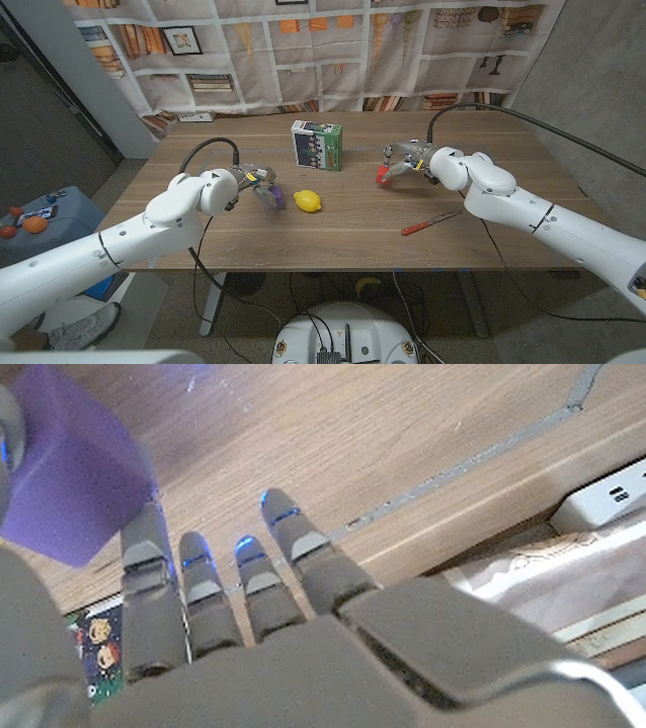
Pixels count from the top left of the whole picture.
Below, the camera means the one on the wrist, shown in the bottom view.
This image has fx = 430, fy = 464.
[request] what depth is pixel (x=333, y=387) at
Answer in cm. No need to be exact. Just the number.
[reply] 24
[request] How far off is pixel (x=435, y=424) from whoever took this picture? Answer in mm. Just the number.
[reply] 321
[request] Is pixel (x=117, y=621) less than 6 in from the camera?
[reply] No
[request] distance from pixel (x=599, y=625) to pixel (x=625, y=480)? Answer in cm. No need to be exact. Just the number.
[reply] 15
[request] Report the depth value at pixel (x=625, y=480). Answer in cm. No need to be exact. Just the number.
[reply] 58
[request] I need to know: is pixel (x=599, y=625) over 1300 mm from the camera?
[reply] No
